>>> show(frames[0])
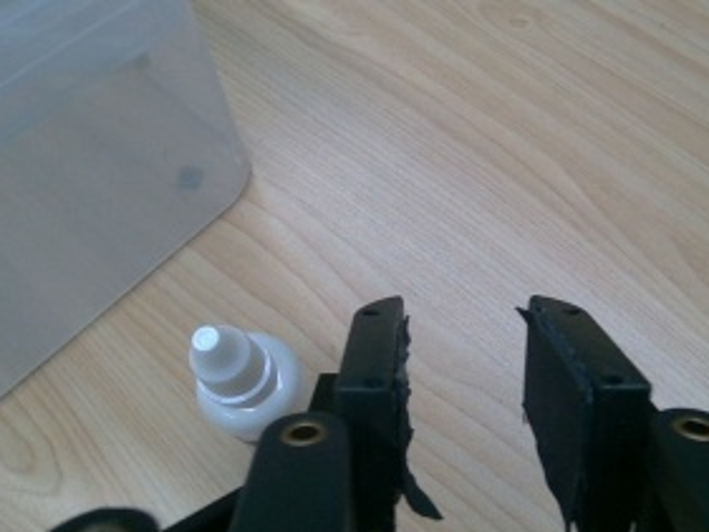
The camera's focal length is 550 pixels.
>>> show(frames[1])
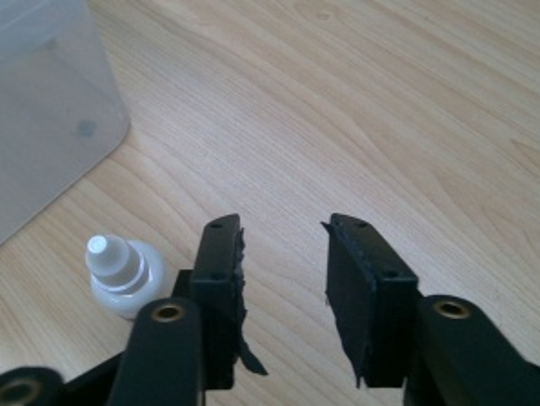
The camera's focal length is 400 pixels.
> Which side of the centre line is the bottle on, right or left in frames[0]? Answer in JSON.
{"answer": "left"}
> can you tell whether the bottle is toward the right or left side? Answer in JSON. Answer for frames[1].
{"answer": "left"}
